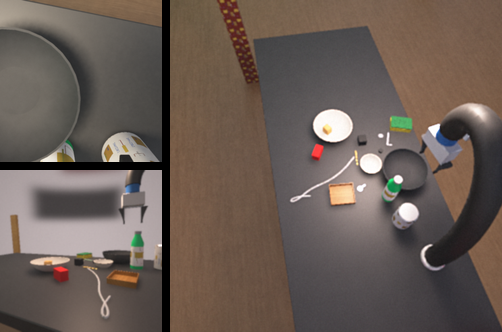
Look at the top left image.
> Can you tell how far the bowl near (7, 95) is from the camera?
0.338m
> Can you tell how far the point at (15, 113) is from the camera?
0.345m
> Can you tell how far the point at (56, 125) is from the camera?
0.332m
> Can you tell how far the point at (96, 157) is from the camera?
0.381m
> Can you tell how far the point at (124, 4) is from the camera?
1.132m
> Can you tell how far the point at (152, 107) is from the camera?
0.373m
